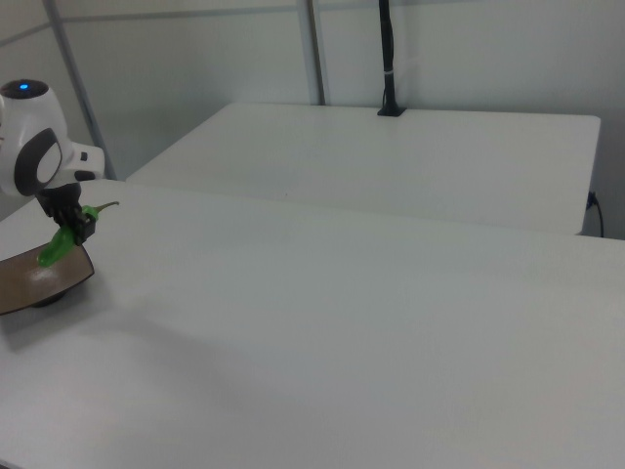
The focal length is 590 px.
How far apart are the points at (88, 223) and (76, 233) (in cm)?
5.9
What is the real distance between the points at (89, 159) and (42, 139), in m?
0.13
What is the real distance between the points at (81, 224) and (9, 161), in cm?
23.7
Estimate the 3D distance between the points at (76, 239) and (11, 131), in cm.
31.7
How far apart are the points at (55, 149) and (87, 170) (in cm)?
9.8
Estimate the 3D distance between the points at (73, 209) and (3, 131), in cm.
22.9
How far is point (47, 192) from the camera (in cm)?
102.8
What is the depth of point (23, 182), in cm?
87.7
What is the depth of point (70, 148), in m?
1.00
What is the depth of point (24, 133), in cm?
88.0
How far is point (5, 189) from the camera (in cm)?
88.4
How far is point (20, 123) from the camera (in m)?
0.88
